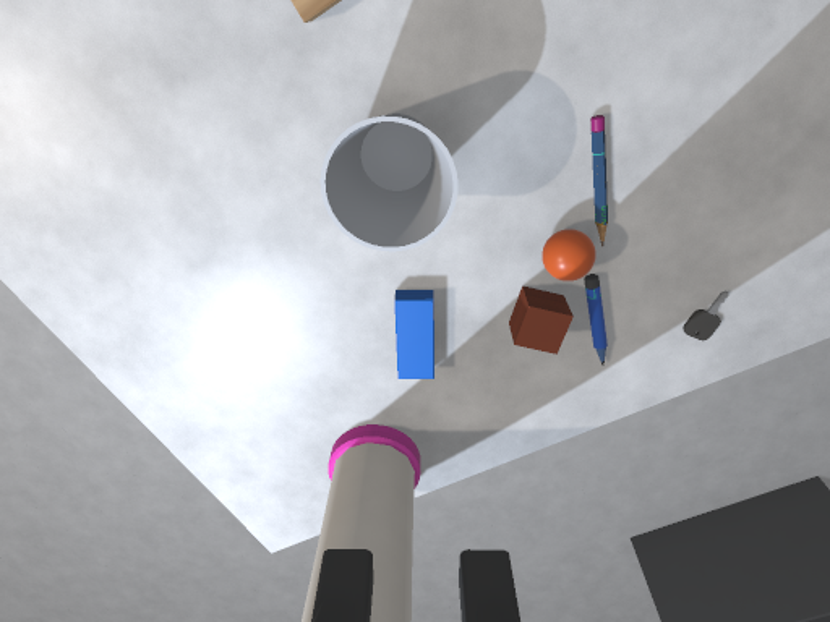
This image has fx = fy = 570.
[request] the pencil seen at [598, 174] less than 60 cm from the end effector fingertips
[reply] yes
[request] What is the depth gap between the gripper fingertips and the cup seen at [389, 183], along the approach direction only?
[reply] ~34.1 cm
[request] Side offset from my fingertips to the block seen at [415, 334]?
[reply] left by 0.1 cm
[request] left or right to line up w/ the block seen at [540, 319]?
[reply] right
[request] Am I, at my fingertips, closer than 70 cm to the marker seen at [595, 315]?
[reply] yes
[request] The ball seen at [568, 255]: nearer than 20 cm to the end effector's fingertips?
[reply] no
